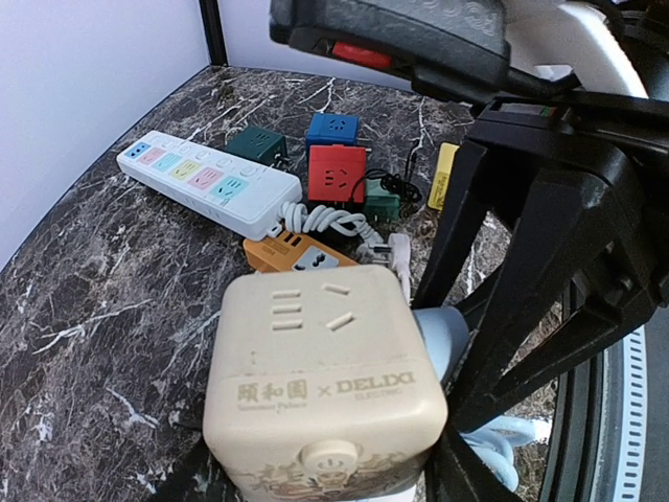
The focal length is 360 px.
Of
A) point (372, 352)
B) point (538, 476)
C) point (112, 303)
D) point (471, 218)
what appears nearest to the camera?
point (372, 352)

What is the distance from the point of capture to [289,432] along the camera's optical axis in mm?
67

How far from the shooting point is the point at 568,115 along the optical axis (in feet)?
0.259

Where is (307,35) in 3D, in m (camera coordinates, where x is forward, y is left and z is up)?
(0.065, 0.004, 0.045)

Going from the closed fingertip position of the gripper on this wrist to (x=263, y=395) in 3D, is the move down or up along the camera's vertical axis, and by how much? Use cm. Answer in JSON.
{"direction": "up", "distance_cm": 2.3}

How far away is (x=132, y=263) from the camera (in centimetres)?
38.1

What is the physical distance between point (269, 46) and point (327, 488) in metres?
0.814

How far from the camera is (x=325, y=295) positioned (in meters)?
0.099

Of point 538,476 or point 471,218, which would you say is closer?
point 471,218

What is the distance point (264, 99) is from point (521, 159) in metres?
0.568

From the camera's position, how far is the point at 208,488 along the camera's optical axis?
0.076 meters

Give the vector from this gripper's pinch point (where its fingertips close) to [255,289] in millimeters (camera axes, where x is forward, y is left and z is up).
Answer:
(9, 23, 43)

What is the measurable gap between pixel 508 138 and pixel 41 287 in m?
0.505

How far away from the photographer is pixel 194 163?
0.408m

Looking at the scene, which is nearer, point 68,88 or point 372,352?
point 372,352

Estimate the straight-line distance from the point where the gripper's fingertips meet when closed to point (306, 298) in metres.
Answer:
0.042

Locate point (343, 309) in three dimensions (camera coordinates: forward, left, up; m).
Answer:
(0.094, -0.005, -0.015)

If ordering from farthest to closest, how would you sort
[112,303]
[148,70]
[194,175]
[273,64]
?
1. [273,64]
2. [148,70]
3. [194,175]
4. [112,303]

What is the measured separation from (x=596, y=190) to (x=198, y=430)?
0.319 m

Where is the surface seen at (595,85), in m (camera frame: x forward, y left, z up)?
(0.069, -0.071, 0.044)

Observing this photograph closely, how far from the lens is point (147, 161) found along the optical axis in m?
0.432

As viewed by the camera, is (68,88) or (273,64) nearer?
(68,88)

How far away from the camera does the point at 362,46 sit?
6.7cm

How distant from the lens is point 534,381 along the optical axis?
0.305 ft

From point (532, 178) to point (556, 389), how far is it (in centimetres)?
28.7

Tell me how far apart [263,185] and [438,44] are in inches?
12.42

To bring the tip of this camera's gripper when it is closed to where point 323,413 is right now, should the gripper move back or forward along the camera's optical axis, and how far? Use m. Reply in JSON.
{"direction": "back", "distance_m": 0.024}
